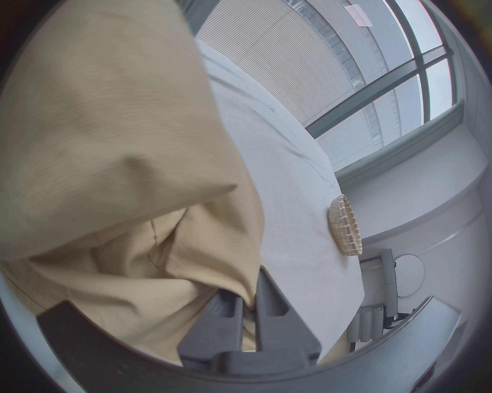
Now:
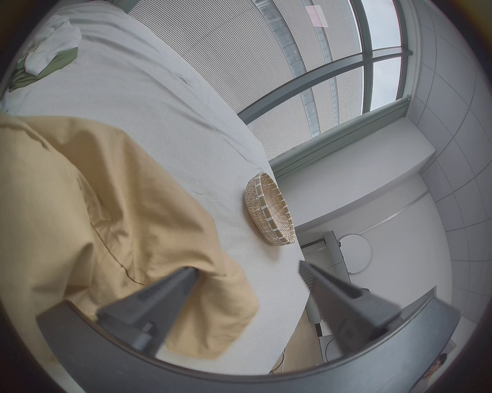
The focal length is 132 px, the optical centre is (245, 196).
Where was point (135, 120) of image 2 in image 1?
[271, 162]
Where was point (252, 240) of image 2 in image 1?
[334, 249]
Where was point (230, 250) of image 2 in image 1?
[325, 254]
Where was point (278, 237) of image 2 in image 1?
[352, 249]
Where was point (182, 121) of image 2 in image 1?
[288, 155]
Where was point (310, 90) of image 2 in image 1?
[372, 103]
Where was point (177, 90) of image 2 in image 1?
[275, 124]
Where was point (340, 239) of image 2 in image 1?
[397, 259]
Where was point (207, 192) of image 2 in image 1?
[312, 213]
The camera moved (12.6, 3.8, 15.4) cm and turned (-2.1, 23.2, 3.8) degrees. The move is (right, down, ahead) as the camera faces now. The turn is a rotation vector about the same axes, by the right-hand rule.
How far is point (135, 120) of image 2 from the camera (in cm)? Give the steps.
Match in image 1: (271, 162)
Lens distortion: too large to triangulate
Depth by eye: about 17.9 cm
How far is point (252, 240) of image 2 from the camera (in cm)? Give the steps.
Match in image 1: (334, 249)
Lens distortion: too large to triangulate
Depth by eye: about 35.0 cm
